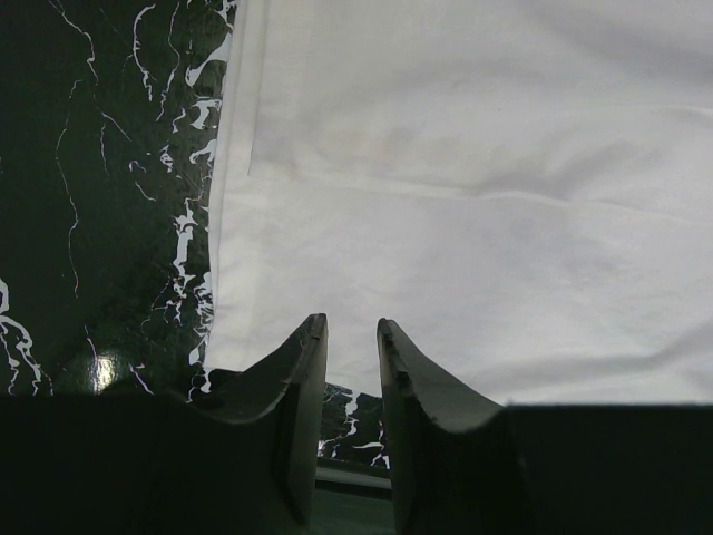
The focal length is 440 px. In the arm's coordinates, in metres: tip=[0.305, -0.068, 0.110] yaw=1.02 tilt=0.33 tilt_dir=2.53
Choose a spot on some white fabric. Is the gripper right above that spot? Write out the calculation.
White fabric: pixel (481, 173)
Going straight down, the gripper lands at: (351, 215)
Gap right in the image ≈ 0.066 m
Gap up in the image ≈ 0.025 m
Image right, in the arm's axes = (cos(yaw), sin(yaw)) = (cos(1.02), sin(1.02)) = (0.523, 0.852)
Image up, in the arm's axes = (-sin(yaw), cos(yaw)) = (-0.852, 0.523)
Move = gap right × image right + gap up × image up = 0.066 × (0.523, 0.852) + 0.025 × (-0.852, 0.523) = (0.013, 0.069) m
Target = tip + move = (0.305, -0.068) + (0.013, 0.069) = (0.318, 0.001) m
Length of the move = √(0.013² + 0.069²) = 0.070 m
Lined up (within 0.02 m)? 0.070 ≥ 0.02, so no
